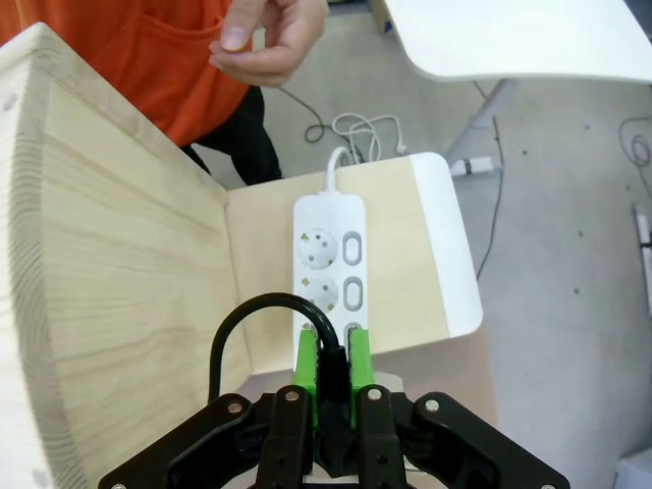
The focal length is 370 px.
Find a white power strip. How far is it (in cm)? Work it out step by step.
Position in the image: (329, 241)
Endpoints: (293, 270), (365, 268)
Size in the image = √((365 − 293)² + (270 − 268)²) = 72 px
True size ≈ 6.7 cm
Depth = focal length × true size / size in the image = 370 × 6.7 / 72 = 34.4 cm
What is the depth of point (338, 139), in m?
1.431
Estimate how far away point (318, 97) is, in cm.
146.0
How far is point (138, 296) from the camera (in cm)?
18.0
